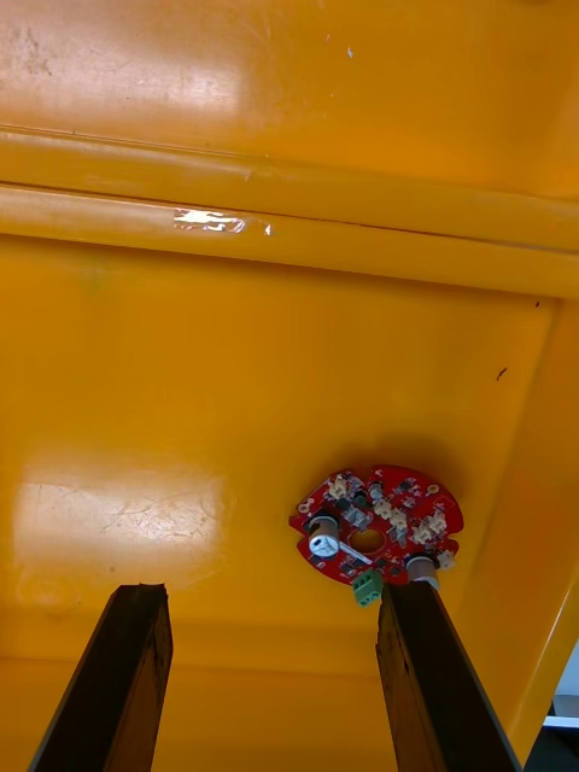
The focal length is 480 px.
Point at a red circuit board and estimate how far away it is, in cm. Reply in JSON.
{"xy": [422, 515], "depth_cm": 25.4}
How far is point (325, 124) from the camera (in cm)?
20.1
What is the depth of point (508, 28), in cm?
19.0
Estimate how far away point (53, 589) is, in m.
0.28
